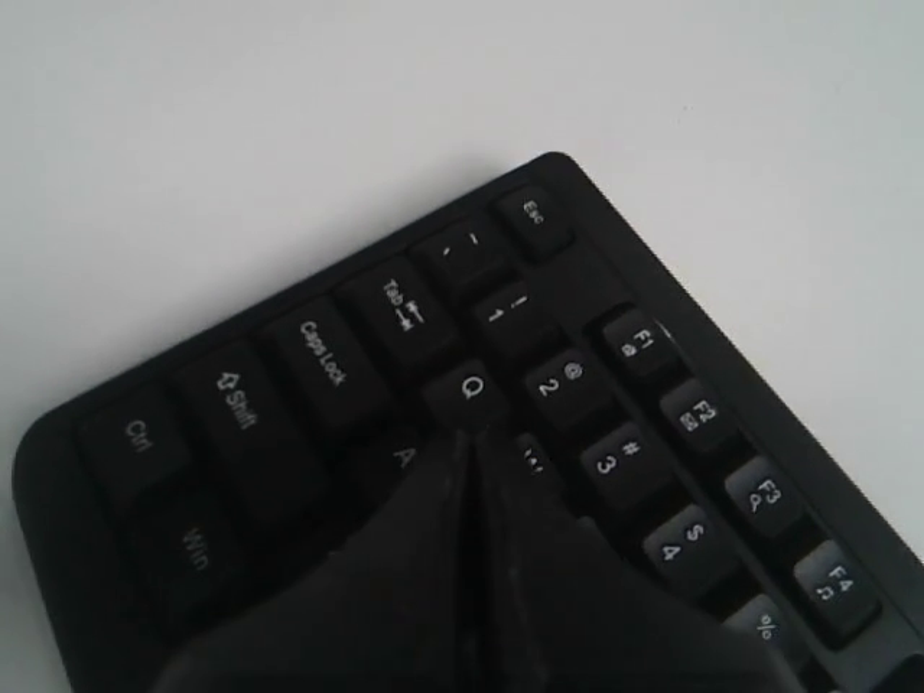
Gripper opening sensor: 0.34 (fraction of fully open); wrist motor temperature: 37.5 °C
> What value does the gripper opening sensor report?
The gripper opening sensor reports 0.34 as a fraction of fully open.
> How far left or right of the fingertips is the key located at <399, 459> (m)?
left: 0.013 m
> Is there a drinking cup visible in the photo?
No, there is no drinking cup visible in the photo.
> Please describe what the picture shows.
The picture shows part of a black computer keyboard at an angle on a plain white surface, with a dark, blurred shape at the bottom edge of the view.
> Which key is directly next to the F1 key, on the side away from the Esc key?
The F2 key
